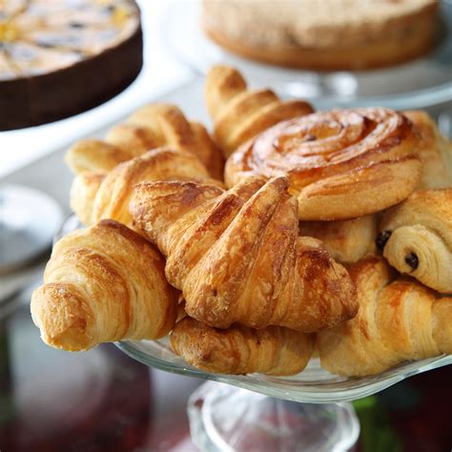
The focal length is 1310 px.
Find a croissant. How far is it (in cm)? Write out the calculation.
Location: (242, 256)
Endpoints: (133, 195), (353, 315)
Span in the image = √((353 − 133)² + (315 − 195)²) = 251 px
True span ≈ 12.5 cm
Distance from the camera = focal length × true span ÷ span in the image = 1310 × 12.5 ÷ 251 = 65.2 cm
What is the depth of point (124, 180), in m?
0.721
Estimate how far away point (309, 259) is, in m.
0.665
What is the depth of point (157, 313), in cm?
67.5
